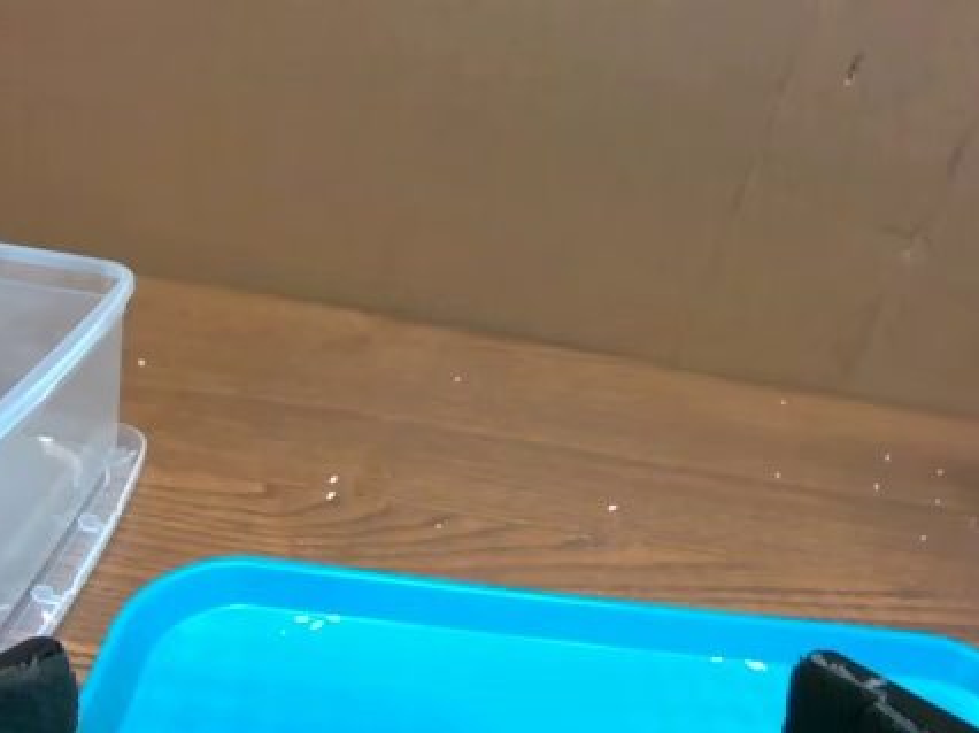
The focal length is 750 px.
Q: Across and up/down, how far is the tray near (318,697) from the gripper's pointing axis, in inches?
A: left: 1.7, then down: 5.9
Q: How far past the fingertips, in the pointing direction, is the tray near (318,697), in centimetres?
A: 13.9
